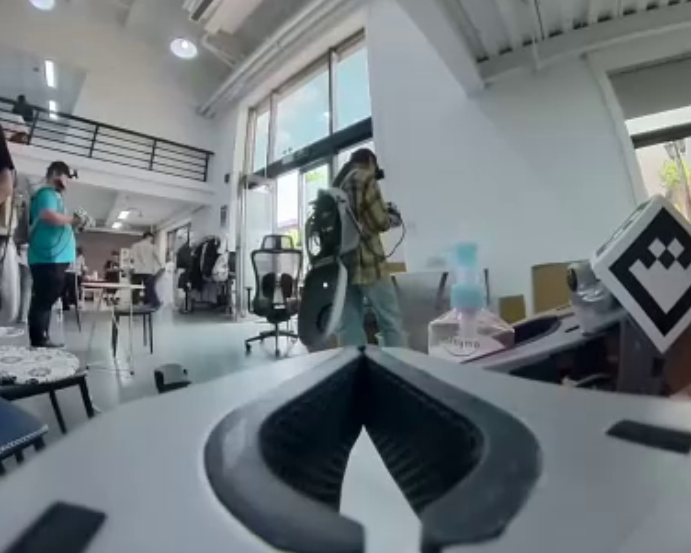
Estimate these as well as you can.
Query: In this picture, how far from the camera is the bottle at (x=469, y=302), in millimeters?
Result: It's 210 mm away.
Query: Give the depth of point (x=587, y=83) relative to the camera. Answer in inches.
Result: That's 56.7 in.
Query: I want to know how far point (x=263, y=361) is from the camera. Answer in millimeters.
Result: Its depth is about 2432 mm.
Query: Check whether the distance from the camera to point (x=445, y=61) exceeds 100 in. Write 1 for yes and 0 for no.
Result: 0
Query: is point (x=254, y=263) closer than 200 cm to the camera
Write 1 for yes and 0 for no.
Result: 0
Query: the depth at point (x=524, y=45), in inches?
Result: Its depth is about 62.8 in.
